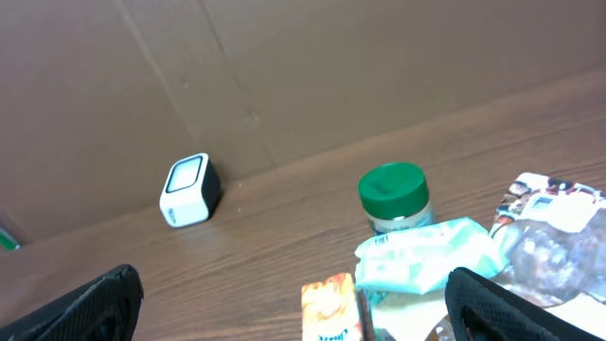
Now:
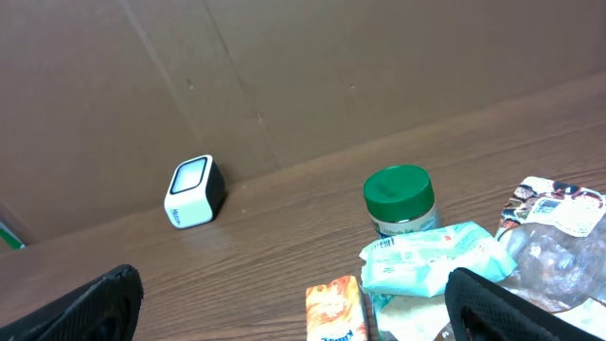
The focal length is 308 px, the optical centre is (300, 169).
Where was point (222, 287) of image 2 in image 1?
[218, 286]
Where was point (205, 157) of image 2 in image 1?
[201, 156]
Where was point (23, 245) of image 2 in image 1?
[18, 246]
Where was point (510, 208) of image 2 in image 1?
[505, 204]
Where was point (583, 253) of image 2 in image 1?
[576, 248]
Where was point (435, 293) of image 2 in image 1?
[427, 290]
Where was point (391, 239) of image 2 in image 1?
[385, 236]
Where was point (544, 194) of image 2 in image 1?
[539, 190]
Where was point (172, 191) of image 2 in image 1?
[168, 190]
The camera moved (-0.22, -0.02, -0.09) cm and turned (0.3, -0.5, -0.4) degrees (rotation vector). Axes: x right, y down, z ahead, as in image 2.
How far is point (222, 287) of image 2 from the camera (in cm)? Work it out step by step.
Same point in image 1: (218, 286)
Lens distortion: small
Without the rotation = (218, 286) rotated by (-0.3, 0.5, 0.4) degrees = (220, 287)
Shift in x = 220 − 222 = -2 px, too small to triangulate
Depth by eye ≈ 39.6 cm
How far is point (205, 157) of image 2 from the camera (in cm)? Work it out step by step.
Same point in image 1: (201, 156)
Lens distortion: small
Without the rotation = (201, 156) rotated by (-0.3, 0.5, 0.4) degrees = (204, 157)
Shift in x = 204 − 205 = -1 px, too small to triangulate
Depth by eye ≈ 61.0 cm
